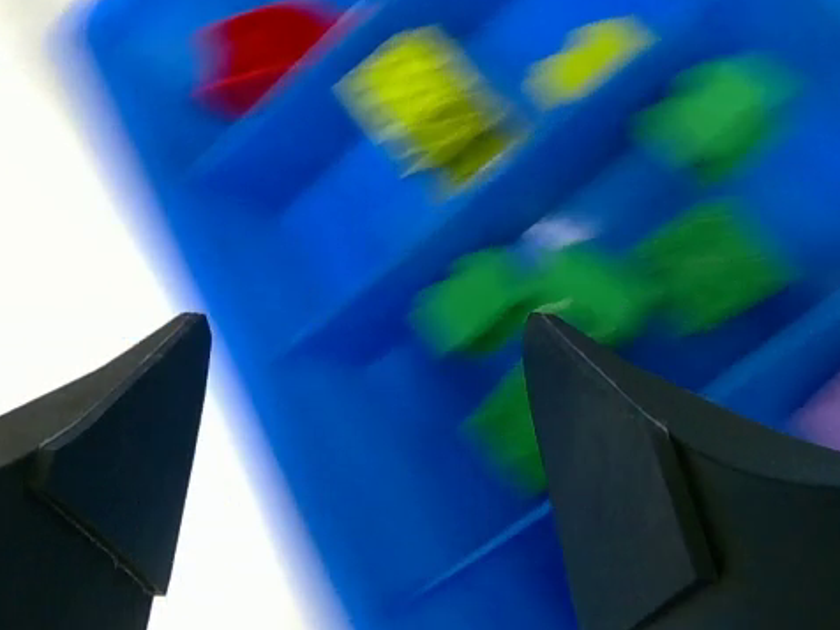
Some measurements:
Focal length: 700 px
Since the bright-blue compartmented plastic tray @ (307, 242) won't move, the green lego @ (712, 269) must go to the left in the image to meet it.
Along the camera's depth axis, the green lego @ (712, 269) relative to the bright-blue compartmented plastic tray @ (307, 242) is closer.
